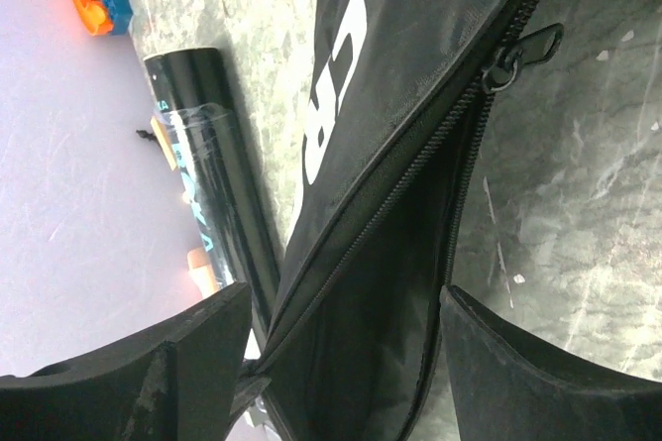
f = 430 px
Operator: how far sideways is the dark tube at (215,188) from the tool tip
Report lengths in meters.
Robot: 0.135 m to the left
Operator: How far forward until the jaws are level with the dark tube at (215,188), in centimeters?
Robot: 22.0 cm
